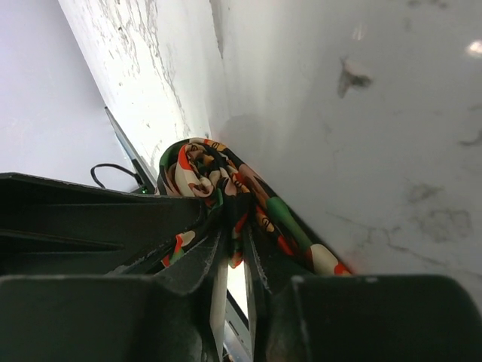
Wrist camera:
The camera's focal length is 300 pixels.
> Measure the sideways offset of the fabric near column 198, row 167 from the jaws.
left 17 mm
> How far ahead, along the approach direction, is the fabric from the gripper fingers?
14 mm
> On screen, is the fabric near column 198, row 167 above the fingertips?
yes
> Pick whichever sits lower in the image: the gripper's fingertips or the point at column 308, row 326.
the point at column 308, row 326
